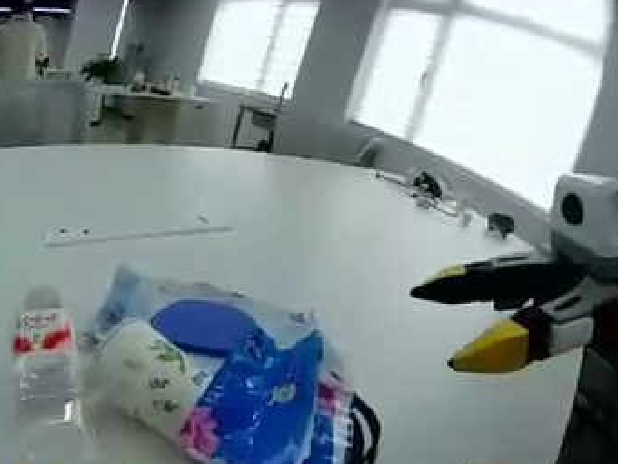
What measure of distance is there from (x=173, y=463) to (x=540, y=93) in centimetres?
259.7

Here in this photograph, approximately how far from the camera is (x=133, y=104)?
12.340 ft

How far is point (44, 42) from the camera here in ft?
6.334

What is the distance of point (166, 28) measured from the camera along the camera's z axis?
4.931 m

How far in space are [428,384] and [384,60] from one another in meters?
2.883

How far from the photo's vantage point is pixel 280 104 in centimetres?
341.6

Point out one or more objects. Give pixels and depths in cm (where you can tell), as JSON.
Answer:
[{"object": "small clear water bottle", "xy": [46, 377]}, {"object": "white table", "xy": [231, 186], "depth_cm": 83.9}, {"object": "thin flat strip", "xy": [137, 230], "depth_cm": 50.7}]

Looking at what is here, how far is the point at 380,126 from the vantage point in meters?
2.849

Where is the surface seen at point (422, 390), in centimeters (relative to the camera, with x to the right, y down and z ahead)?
(12.4, 16.2, 36.9)

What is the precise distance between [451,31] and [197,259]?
8.850 feet

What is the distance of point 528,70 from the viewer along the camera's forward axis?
203.2 centimetres

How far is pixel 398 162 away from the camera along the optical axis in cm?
270.9

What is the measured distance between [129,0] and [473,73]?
599.2 cm

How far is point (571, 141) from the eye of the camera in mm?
1881

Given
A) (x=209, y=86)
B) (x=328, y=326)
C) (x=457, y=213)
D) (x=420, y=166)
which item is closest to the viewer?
(x=328, y=326)

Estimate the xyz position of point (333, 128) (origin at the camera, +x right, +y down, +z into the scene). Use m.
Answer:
(0.207, -0.859, 3.087)

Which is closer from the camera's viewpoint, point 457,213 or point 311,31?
point 457,213

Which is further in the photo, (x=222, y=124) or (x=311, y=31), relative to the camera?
(x=222, y=124)
